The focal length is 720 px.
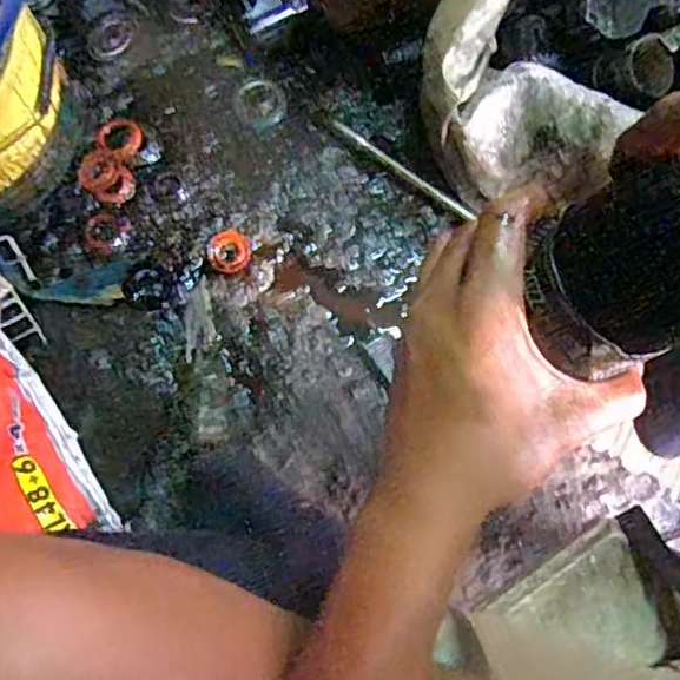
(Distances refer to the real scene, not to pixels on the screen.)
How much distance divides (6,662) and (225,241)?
23.34 inches

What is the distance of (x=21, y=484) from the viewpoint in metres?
0.600

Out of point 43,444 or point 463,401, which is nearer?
point 463,401

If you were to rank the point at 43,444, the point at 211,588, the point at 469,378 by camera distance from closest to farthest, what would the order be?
1. the point at 469,378
2. the point at 211,588
3. the point at 43,444

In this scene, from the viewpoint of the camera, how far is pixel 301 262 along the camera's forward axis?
82.5cm

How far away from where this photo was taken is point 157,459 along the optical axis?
0.761 m

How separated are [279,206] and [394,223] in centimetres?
13.4

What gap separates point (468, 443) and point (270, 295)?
550mm

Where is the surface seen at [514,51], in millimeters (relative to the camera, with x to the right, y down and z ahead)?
(200, -331, 808)

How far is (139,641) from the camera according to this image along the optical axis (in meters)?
0.304

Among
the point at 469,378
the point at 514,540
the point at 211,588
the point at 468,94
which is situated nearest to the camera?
the point at 469,378

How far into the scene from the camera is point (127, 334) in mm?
801

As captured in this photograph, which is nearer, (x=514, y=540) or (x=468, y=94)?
(x=468, y=94)

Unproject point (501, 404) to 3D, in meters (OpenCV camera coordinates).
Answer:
(0.065, 0.026, 0.291)

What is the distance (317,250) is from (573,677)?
1.712 ft

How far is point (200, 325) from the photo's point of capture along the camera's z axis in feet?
2.640

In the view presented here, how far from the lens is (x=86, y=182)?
2.710 ft

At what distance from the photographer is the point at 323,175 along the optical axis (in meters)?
0.841

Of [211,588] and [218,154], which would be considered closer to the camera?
[211,588]

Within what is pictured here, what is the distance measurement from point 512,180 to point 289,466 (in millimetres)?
386

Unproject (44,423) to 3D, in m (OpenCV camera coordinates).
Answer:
(-0.260, 0.073, 0.643)

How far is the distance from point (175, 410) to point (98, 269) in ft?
0.607

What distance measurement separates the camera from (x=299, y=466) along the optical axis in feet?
2.555
